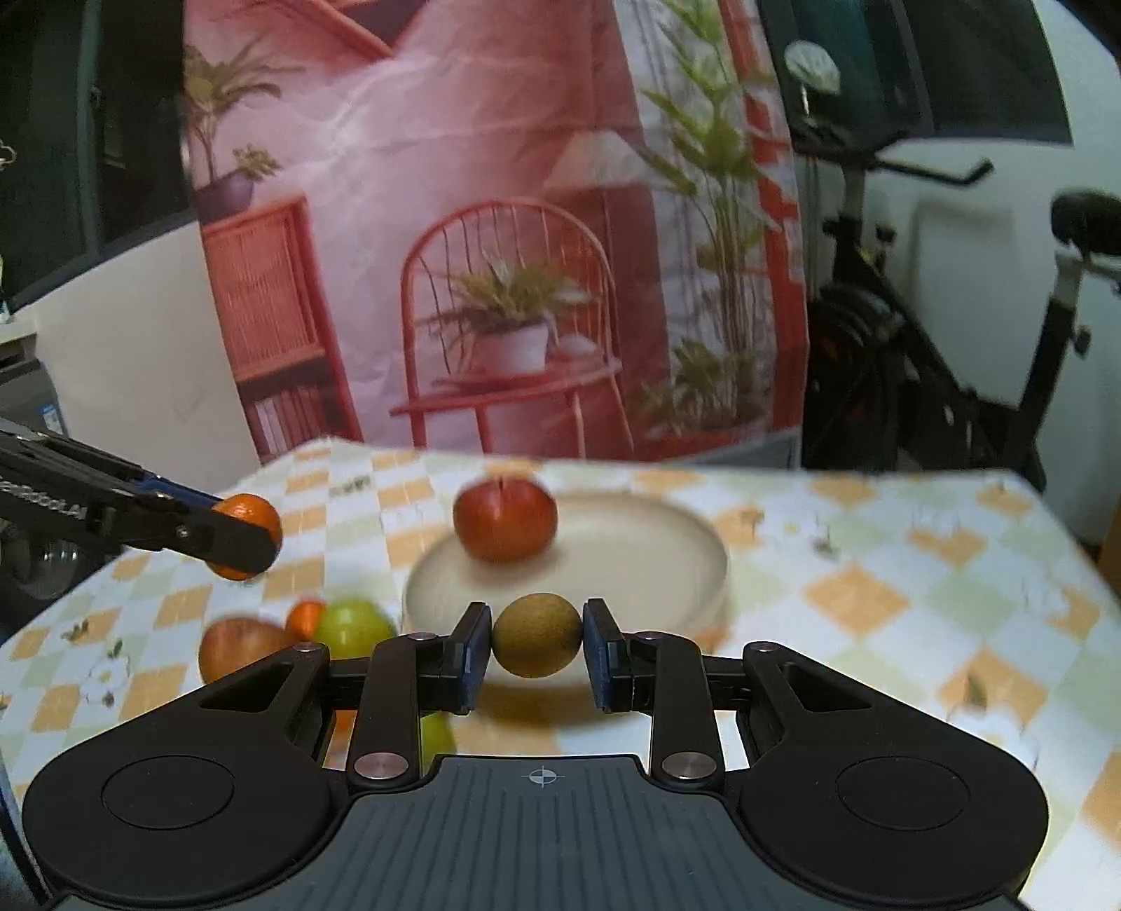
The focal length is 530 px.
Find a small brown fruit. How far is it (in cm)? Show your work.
Position in the image: (538, 635)
Opposite edges: (537, 593), (537, 677)
Apparent span = 677 - 593 = 84 px
Physical span ~ 2.4 cm
Distance from the camera = focal length * physical span / apparent span = 530 * 2.4 / 84 = 15.1 cm
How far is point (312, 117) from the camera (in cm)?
68.8
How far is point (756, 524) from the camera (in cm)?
36.8
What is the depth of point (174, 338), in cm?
102.5
